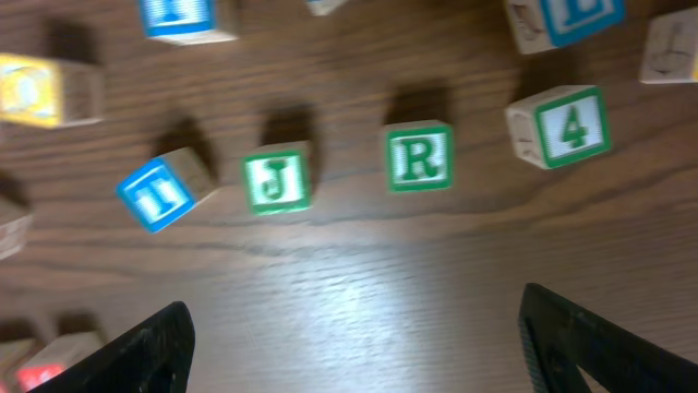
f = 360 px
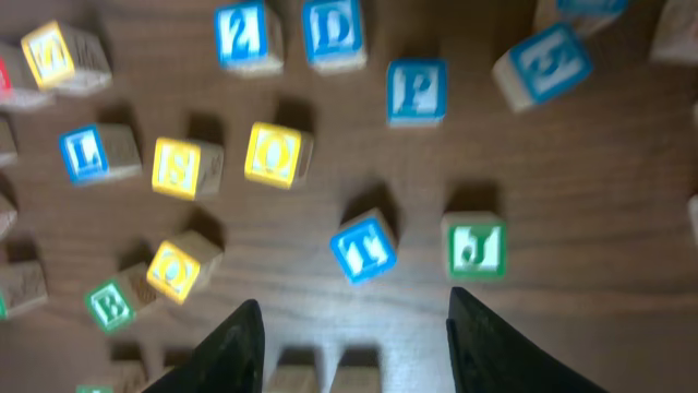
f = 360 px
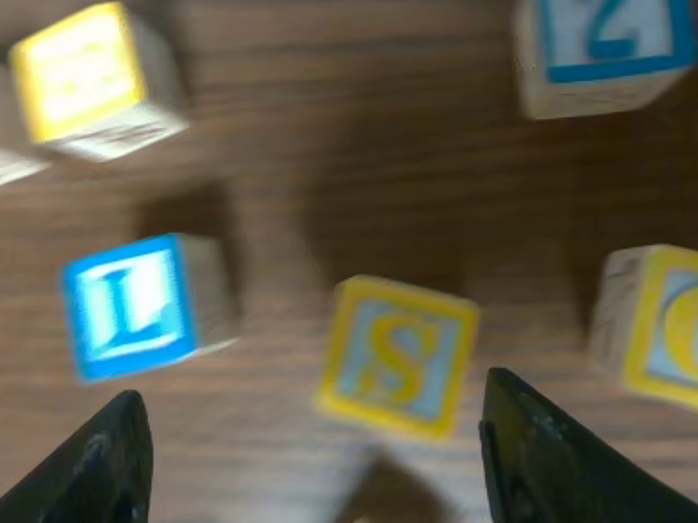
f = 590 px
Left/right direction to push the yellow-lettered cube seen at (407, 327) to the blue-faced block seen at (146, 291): left.
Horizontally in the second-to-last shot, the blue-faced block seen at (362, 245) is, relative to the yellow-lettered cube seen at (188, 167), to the right.
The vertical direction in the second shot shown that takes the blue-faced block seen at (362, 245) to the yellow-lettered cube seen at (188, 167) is up.
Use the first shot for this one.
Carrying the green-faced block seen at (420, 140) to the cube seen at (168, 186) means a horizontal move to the left in the frame.
